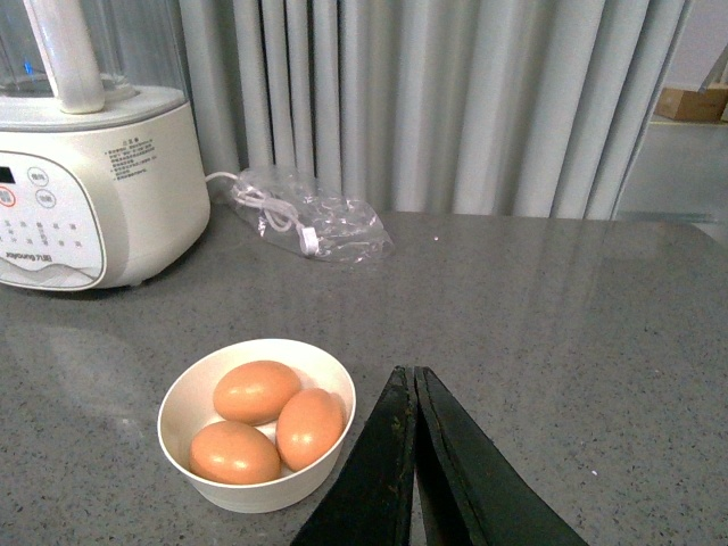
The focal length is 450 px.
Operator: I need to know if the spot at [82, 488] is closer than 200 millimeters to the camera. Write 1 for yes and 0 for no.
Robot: 0
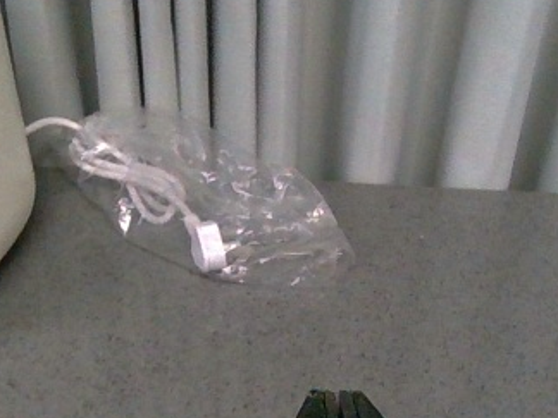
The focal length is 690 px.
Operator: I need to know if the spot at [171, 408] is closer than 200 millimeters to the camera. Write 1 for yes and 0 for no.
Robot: 0
